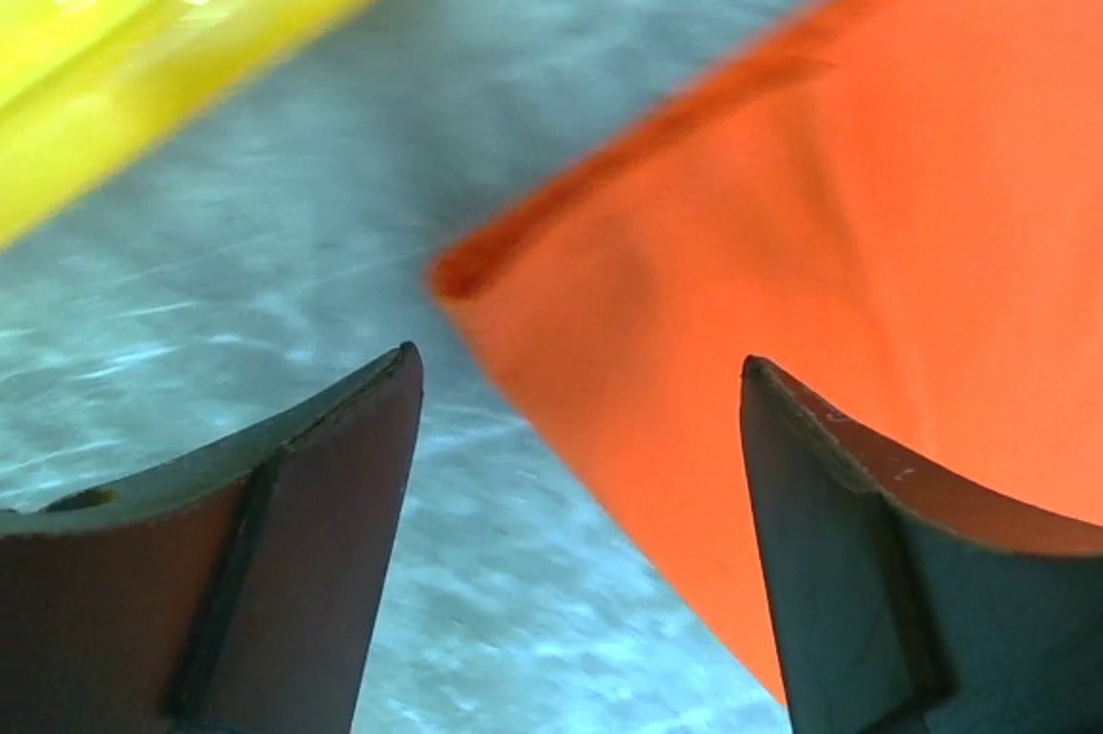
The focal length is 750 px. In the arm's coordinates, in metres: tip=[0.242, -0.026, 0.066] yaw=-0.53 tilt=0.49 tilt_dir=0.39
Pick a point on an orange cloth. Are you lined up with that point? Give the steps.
Orange cloth: at (945, 197)
Where the gripper would land: (521, 245)
Error right in the image ≈ 0.130 m
Error up in the image ≈ 0.001 m
Image right, in the arm's axes = (cos(yaw), sin(yaw)) = (cos(-0.53), sin(-0.53)) = (0.863, -0.506)
Image up, in the arm's axes = (-sin(yaw), cos(yaw)) = (0.506, 0.863)
Move = error right × image right + error up × image up = 0.130 × (0.863, -0.506) + 0.001 × (0.506, 0.863) = (0.113, -0.065) m
Target = tip + move = (0.242, -0.026) + (0.113, -0.065) = (0.355, -0.091) m
Length of the move = √(0.113² + (-0.065)²) = 0.130 m
Lined up (within 0.02 m)? 0.130 ≥ 0.02, so no
